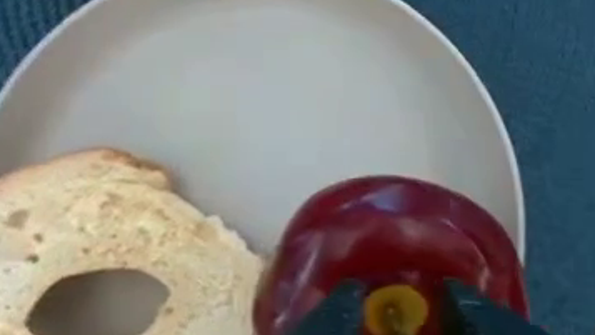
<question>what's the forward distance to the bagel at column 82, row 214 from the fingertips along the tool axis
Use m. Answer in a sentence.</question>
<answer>The gripper's remaining advance to be level with the bagel at column 82, row 214 is 0.06 meters.</answer>
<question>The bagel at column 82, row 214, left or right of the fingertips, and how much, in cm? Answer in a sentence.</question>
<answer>The TCP must translate sideways to align with the bagel at column 82, row 214, by 9 centimeters to the left.</answer>
